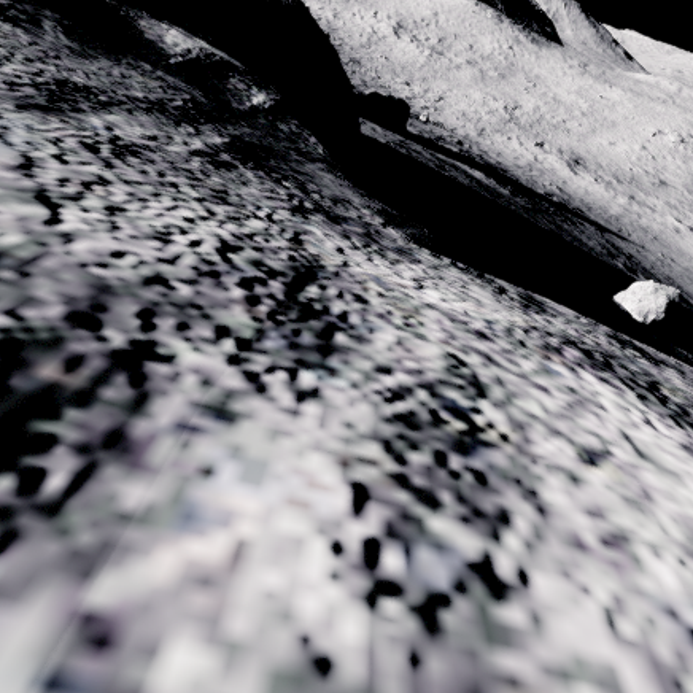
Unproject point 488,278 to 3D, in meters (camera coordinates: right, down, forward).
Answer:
(0.46, -0.21, 1.68)

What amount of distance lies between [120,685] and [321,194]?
1746mm

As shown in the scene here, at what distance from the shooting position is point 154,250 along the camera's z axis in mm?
866

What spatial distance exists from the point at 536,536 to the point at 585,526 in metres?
0.08

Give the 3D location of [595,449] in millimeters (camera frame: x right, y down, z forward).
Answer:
(362, 152, 729)

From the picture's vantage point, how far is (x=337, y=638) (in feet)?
1.17

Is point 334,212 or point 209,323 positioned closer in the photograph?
point 209,323

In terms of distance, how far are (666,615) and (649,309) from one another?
272 inches

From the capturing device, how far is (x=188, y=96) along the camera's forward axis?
7.62 ft

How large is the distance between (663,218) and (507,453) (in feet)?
119

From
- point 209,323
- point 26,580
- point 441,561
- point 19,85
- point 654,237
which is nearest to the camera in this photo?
point 26,580

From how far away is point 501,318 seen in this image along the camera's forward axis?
3.86ft

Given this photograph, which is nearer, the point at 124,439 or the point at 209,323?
the point at 124,439

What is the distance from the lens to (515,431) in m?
0.71

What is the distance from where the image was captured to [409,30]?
60931 mm

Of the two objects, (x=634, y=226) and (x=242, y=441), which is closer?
(x=242, y=441)

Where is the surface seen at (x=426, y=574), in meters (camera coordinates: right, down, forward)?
(0.07, 0.21, 0.44)

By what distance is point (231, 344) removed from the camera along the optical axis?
713mm

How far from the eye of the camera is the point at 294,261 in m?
1.07

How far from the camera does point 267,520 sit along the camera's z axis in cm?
45

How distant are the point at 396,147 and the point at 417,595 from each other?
13.0 m

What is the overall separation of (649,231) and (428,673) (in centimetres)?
3114

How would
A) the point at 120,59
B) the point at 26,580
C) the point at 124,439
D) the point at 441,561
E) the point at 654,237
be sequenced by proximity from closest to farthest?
the point at 26,580 → the point at 441,561 → the point at 124,439 → the point at 120,59 → the point at 654,237
